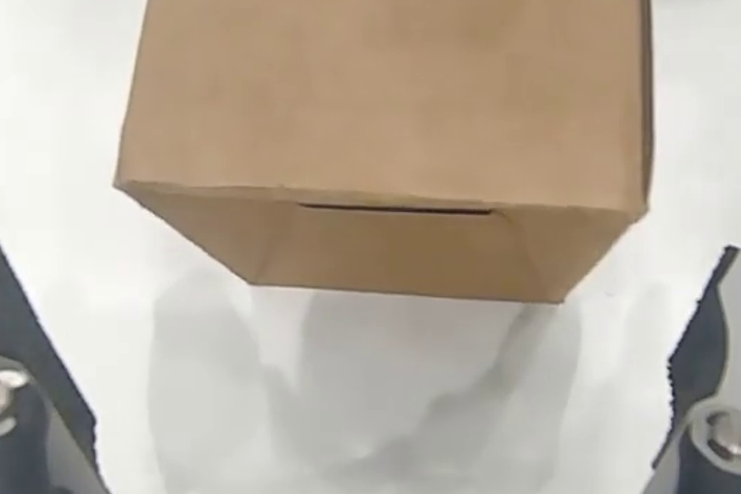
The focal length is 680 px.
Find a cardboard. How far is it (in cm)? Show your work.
Pixel: (393, 55)
Edges: (147, 10), (649, 0)
Apparent size = √((649 − 147)² + (10 − 0)²) = 502 px
True size ≈ 8.1 cm
Distance from the camera = focal length × true size ÷ apparent size = 680 × 8.1 ÷ 502 = 11.0 cm
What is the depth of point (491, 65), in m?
0.102
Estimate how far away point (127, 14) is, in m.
0.207
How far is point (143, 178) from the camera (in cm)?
10.3
